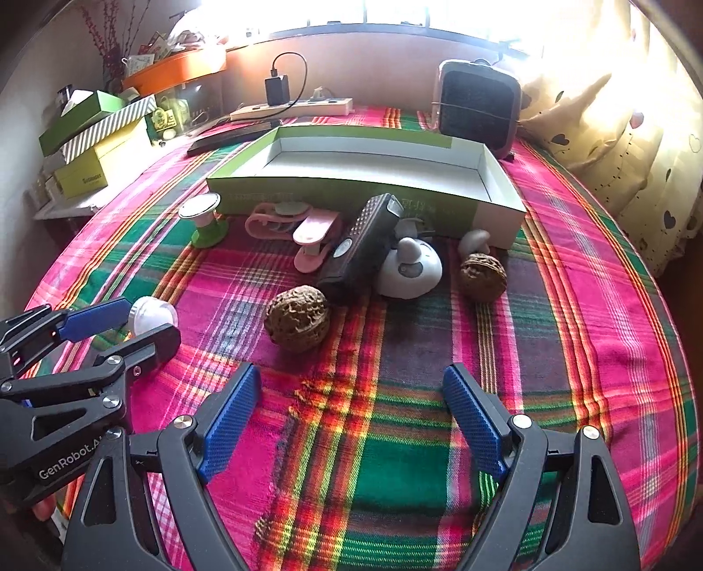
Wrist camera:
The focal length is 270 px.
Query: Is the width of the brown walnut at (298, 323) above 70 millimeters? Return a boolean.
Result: false
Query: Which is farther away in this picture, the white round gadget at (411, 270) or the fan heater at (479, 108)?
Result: fan heater
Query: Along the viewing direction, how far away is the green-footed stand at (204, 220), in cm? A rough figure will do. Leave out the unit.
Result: 17
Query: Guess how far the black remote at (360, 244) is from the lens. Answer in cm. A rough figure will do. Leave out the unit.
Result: 13
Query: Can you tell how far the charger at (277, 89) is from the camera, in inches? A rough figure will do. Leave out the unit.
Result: 16
